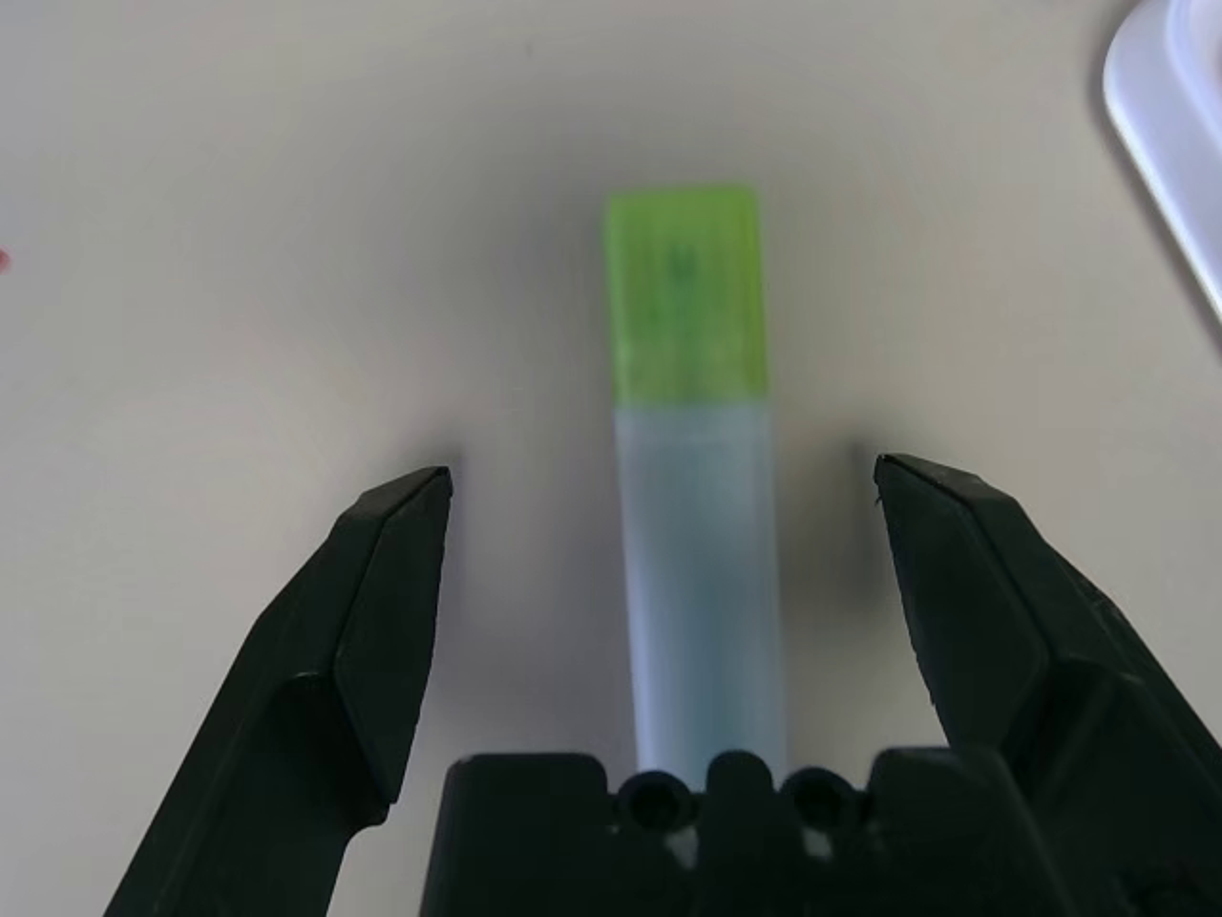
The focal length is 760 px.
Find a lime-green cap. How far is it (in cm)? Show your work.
Location: (690, 344)
Endpoints: (677, 190), (692, 402)
Apparent size = √((692 - 677)² + (402 - 190)²) = 213 px
True size ≈ 3.6 cm
Depth = focal length × true size / apparent size = 760 × 3.6 / 213 = 12.8 cm
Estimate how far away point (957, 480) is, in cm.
10.3
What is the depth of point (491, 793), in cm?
6.2
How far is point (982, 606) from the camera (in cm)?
8.8
